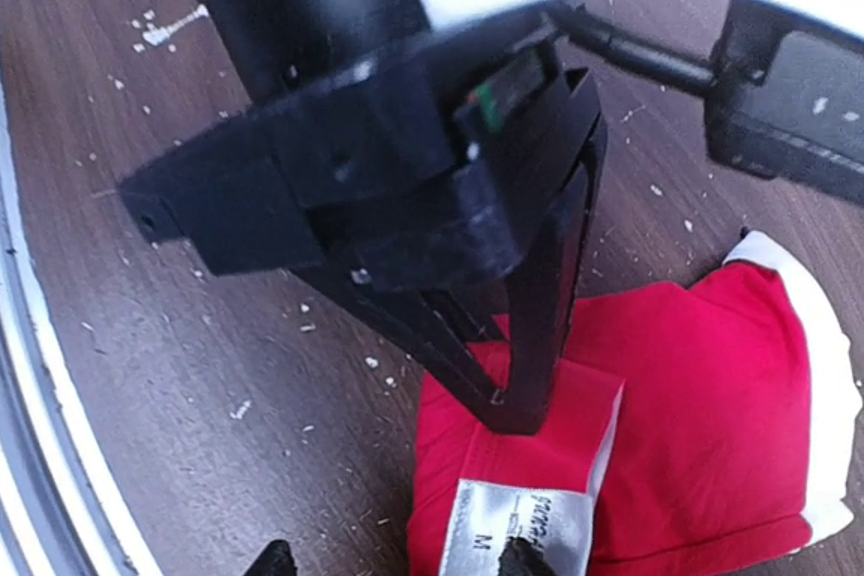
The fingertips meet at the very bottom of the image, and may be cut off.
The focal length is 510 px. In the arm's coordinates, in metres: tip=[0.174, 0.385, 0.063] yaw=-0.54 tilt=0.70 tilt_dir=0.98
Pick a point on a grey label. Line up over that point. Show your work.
Grey label: pixel (492, 513)
Going straight down, the gripper lands at: (392, 524)
Offset right in the picture ≈ 0.025 m
Offset up in the picture ≈ 0.005 m
Picture right, in the arm's axes = (cos(yaw), sin(yaw)) = (cos(-0.54), sin(-0.54)) = (0.858, -0.514)
Picture up, in the arm's axes = (-sin(yaw), cos(yaw)) = (0.514, 0.858)
Move = offset right × picture right + offset up × picture up = 0.025 × (0.858, -0.514) + 0.005 × (0.514, 0.858) = (0.024, -0.009) m
New position = tip + move = (0.174, 0.385) + (0.024, -0.009) = (0.198, 0.376) m
Length of the move = √(0.024² + (-0.009)²) = 0.026 m
Lined up already (within 0.02 m)? 0.026 ≥ 0.02, so no
